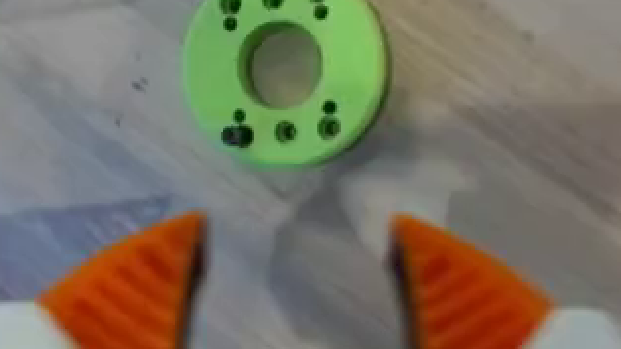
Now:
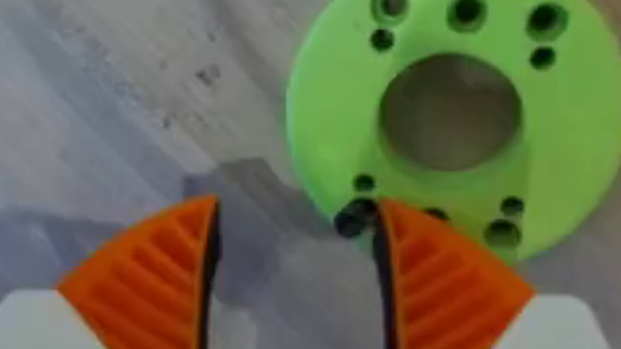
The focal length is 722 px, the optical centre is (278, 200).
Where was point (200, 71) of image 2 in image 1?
[133, 82]
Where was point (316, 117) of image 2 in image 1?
[202, 80]
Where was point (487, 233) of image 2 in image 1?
[320, 130]
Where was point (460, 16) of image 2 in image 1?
[270, 0]
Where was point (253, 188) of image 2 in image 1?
[179, 152]
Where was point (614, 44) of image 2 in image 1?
out of view
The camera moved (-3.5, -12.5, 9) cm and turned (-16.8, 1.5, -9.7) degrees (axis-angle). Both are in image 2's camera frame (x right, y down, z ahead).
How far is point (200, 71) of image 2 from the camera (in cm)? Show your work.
In image 1: (133, 82)
Lens distortion: small
Without the rotation = (133, 82) rotated by (16.8, -1.5, 9.7) degrees = (141, -182)
Shift in y = -182 - 71 = -253 px
Pixels from centre = -182 - 200 = -382 px
Depth = (focal length * move down - pixels from centre * move ahead) / shift = (722 * (-12.5) - (-382) * 9) / (-253) = (-9025 - (-3438)) / (-253) = -5587 / (-253) = 22.1 cm
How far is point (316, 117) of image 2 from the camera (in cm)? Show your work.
In image 1: (202, 80)
Lens distortion: small
Without the rotation = (202, 80) rotated by (16.8, -1.5, 9.7) degrees = (217, -170)
Shift in y = -170 - 117 = -287 px
Pixels from centre = -170 - 200 = -370 px
Depth = (focal length * move down - pixels from centre * move ahead) / shift = (722 * (-12.5) - (-370) * 9) / (-287) = (-9025 - (-3330)) / (-287) = -5695 / (-287) = 19.8 cm
